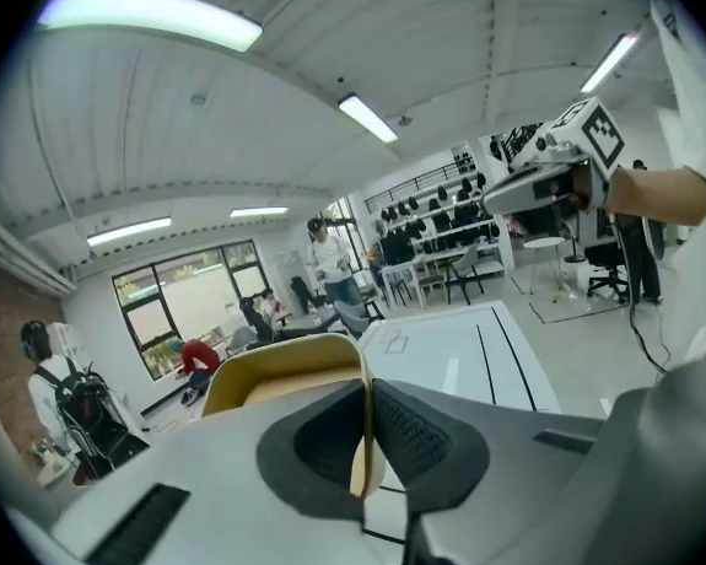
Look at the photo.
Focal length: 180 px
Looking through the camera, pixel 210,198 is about 2.40 meters away.
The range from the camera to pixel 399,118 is 2.12 meters.
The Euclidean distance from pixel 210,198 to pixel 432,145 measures 4.03 meters.
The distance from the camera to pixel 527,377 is 0.28 meters.
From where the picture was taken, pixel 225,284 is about 4.17 meters away.
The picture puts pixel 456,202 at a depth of 2.75 meters.
